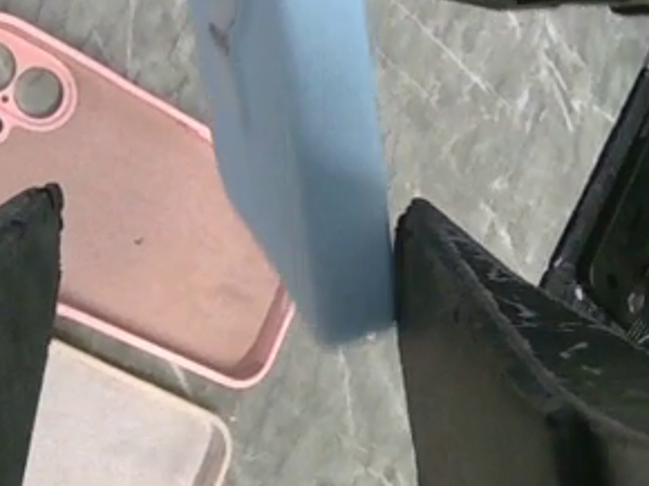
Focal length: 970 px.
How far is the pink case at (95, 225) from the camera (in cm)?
31.9
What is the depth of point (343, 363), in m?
0.38
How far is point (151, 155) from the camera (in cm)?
32.9
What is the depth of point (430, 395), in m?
0.11
